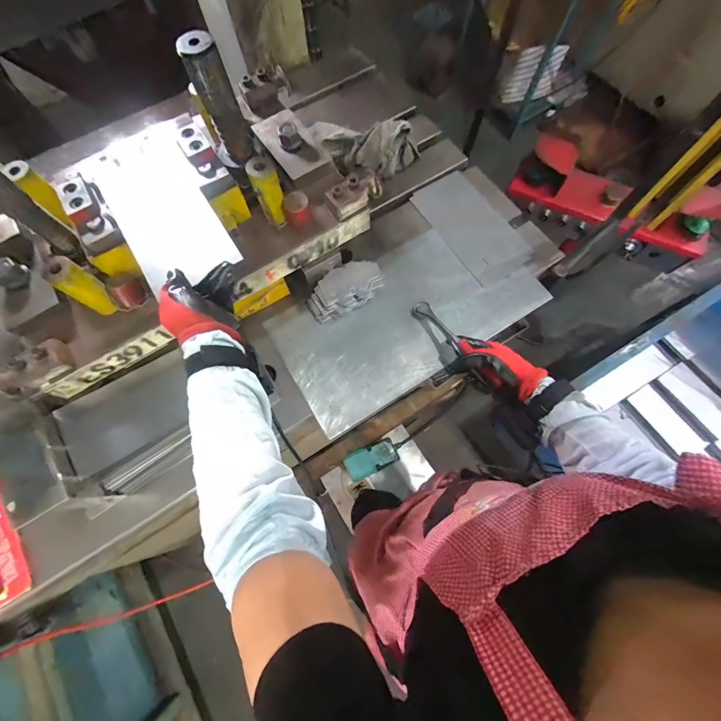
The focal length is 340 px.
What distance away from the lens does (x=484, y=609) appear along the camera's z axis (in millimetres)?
202

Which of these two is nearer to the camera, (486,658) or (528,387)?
(486,658)

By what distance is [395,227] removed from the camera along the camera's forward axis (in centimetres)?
71.7

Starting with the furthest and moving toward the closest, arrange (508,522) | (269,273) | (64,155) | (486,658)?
1. (64,155)
2. (269,273)
3. (508,522)
4. (486,658)

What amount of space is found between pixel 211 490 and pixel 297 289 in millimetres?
463

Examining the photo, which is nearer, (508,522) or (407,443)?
(508,522)

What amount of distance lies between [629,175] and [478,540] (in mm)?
2556

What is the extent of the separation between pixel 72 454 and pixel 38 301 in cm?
23.4

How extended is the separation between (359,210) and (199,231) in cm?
25.1

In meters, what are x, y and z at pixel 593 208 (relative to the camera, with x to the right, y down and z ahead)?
(0.697, -0.454, 1.015)

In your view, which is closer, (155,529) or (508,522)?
(508,522)

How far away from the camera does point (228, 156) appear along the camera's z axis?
55.6 centimetres

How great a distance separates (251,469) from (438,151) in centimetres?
76.5

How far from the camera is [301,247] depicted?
0.561 meters

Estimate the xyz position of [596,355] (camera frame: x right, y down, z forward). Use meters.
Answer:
(1.086, -0.022, 1.562)

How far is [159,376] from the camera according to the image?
1.910 ft

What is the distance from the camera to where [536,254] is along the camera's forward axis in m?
0.681

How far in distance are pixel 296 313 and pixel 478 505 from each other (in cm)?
46.8

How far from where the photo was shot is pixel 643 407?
1.299 metres

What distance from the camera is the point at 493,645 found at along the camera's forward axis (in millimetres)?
184

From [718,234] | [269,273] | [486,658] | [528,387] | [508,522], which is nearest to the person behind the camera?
[486,658]

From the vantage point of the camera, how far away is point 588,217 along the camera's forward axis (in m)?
1.012

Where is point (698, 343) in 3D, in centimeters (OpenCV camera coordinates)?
(125.8, -6.2, 126.4)
